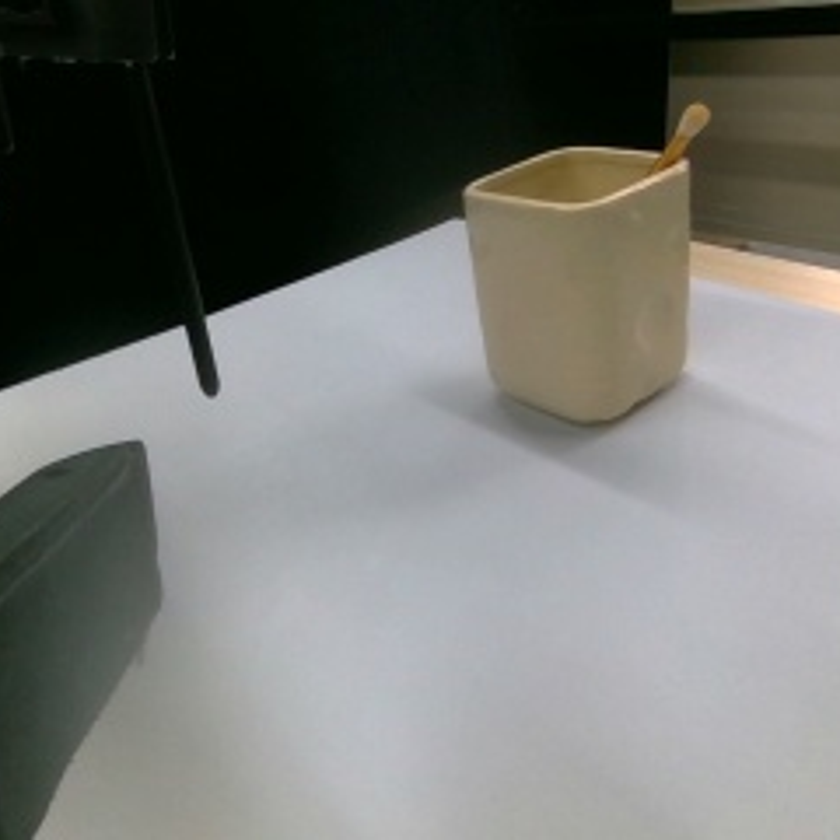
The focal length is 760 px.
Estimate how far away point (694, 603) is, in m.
0.263
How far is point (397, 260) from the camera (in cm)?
61.3
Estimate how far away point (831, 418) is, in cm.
34.1
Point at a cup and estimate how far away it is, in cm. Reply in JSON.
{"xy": [575, 218], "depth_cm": 30.5}
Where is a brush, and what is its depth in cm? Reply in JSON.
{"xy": [694, 117], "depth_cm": 32.6}
